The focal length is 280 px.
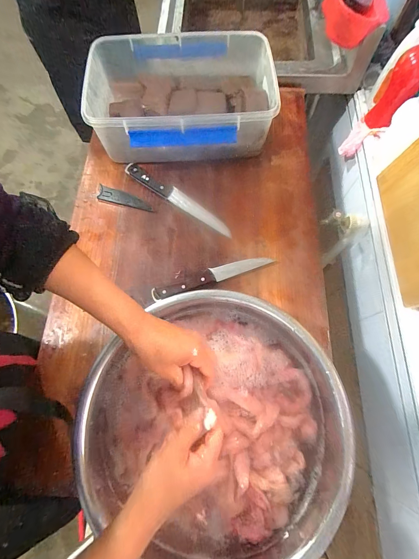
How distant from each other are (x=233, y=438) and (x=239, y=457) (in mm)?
27

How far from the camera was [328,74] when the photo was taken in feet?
2.523

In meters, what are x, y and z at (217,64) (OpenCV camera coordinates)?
(0.022, -0.575, 0.730)

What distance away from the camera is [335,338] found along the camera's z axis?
881 millimetres

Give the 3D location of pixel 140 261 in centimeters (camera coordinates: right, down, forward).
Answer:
(-15.3, -4.1, 60.6)

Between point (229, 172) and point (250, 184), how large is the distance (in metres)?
0.062

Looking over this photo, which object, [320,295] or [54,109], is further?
[54,109]

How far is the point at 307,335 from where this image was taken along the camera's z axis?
42.9cm

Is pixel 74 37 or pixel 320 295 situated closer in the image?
pixel 320 295

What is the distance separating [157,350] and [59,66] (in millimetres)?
975

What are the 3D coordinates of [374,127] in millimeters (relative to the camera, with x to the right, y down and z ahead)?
(443, -406, 733)

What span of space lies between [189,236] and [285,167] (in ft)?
1.029

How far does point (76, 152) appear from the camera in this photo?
167.3 centimetres

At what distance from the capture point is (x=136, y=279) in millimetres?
585

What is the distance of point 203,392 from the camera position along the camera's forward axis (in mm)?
350

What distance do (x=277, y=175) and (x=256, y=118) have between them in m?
0.157

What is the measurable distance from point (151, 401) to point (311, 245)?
18.02 inches

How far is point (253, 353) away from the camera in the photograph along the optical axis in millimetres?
465

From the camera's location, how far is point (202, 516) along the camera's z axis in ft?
1.278

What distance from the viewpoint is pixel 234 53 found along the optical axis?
70.3cm

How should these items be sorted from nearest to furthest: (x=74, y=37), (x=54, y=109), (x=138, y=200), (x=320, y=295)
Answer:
(x=320, y=295)
(x=138, y=200)
(x=74, y=37)
(x=54, y=109)

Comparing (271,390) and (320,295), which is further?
(320,295)

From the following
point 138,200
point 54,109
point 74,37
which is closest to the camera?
point 138,200
